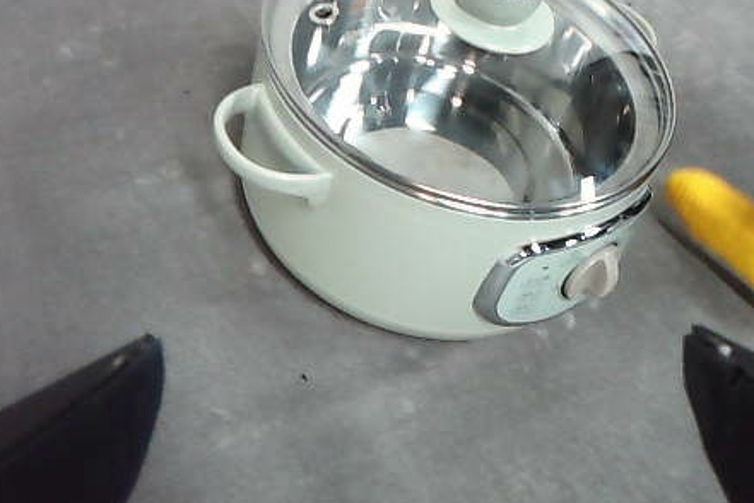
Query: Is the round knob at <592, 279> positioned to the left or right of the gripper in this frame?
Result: right
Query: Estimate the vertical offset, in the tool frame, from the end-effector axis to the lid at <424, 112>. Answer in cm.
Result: down by 6.4 centimeters
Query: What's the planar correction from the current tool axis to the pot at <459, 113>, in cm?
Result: right by 2.5 centimeters, down by 6.5 centimeters
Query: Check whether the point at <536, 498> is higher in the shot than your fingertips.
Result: no
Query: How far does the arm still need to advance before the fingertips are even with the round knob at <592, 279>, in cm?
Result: approx. 26.3 centimeters
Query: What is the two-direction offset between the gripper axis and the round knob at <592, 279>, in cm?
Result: right by 9.1 centimeters, down by 11.6 centimeters
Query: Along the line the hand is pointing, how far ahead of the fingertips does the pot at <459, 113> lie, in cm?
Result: approx. 42.8 centimeters
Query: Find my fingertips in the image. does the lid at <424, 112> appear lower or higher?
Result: higher
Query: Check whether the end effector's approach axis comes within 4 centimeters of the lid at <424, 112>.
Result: no
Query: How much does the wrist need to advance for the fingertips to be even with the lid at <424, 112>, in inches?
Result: approx. 16.9 inches
